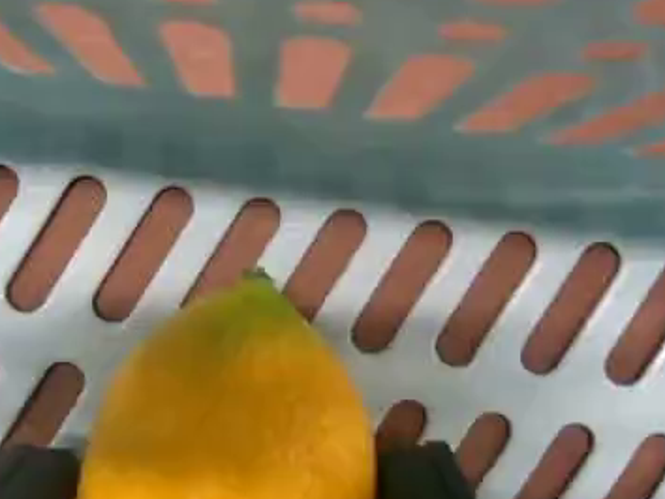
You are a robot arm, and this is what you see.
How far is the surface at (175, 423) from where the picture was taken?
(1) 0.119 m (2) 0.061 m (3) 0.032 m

(1) 0.119 m

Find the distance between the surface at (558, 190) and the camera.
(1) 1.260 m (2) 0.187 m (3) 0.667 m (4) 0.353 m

(2) 0.187 m

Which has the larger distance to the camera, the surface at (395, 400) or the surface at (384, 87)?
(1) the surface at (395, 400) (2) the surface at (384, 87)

(1) the surface at (395, 400)

